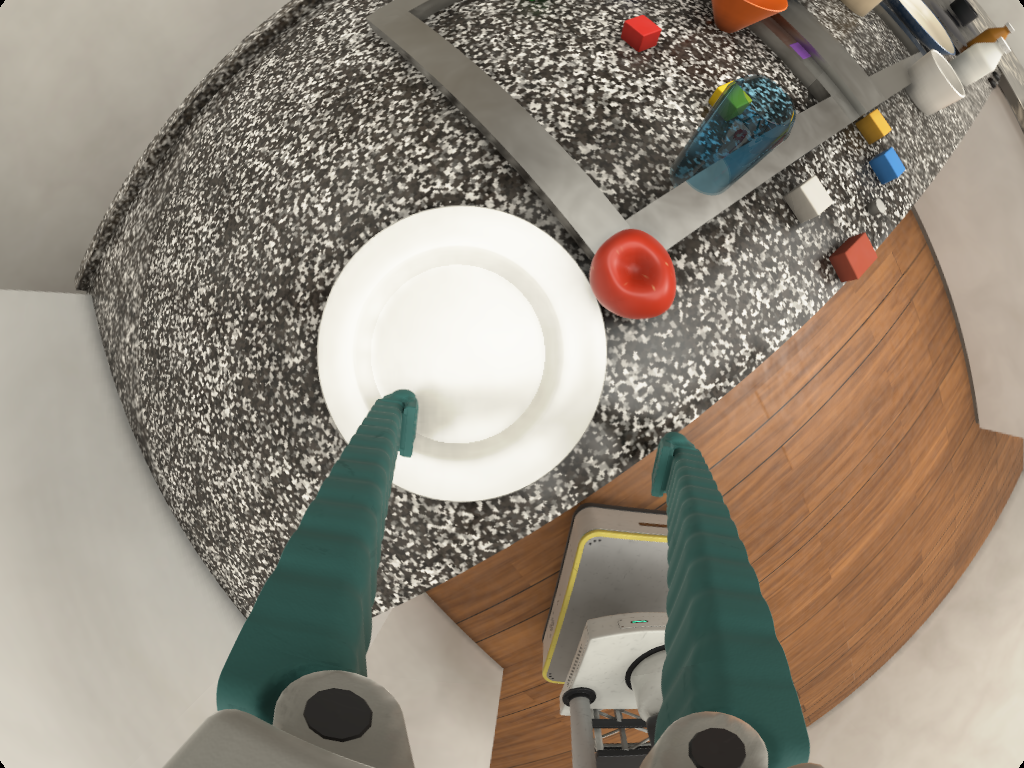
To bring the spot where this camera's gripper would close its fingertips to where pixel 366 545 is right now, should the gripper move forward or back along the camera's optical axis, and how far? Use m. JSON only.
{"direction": "back", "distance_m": 0.208}

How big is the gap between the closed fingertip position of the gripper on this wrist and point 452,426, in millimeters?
81

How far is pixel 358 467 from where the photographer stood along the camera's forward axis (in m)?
0.136

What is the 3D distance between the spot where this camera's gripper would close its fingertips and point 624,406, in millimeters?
88

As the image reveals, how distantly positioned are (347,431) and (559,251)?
0.809 ft

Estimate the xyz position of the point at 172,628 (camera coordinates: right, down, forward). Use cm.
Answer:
(-43.0, 31.0, 27.6)

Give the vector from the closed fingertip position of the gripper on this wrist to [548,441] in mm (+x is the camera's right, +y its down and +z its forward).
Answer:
(11, 4, 19)

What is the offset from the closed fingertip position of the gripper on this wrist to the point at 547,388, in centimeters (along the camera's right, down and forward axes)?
(1.0, -4.1, 2.1)

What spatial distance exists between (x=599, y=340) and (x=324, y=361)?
246 mm

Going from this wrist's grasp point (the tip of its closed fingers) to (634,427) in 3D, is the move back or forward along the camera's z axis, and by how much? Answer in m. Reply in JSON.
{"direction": "forward", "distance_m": 0.029}

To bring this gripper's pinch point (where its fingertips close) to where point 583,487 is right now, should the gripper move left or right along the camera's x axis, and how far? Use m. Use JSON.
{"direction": "right", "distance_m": 0.045}

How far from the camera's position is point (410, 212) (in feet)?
1.067

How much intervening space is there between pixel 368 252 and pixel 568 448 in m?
0.246

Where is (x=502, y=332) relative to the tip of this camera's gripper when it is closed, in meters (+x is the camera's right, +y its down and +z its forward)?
(-0.028, -0.089, 0.025)

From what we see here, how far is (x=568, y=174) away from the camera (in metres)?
0.288

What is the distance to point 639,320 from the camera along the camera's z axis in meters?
0.319

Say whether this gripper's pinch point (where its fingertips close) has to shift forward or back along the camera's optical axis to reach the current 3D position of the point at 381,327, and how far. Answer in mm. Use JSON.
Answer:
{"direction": "forward", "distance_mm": 32}

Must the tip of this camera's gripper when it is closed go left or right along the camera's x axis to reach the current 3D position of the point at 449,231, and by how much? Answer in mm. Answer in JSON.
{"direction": "left", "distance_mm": 73}

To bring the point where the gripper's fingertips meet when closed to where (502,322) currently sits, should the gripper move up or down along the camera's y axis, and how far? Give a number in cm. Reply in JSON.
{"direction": "up", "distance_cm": 9.7}

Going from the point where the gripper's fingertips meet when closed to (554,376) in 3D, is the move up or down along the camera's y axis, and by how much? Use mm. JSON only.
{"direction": "up", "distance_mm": 51}
